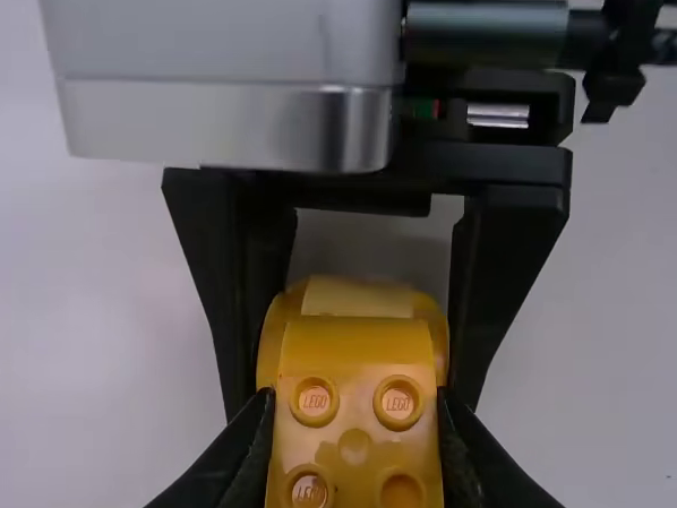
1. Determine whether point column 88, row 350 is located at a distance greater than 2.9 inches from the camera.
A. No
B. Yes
B.
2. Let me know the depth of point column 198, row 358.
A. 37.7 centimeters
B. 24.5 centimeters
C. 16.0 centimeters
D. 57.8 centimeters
C.
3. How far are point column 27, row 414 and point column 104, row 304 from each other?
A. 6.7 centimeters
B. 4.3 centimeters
B.
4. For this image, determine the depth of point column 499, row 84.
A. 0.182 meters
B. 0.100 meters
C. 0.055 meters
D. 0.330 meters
B.
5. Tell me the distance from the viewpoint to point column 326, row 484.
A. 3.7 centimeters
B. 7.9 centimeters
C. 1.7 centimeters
B.
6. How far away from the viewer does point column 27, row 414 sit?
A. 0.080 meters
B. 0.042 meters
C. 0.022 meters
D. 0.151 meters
D.
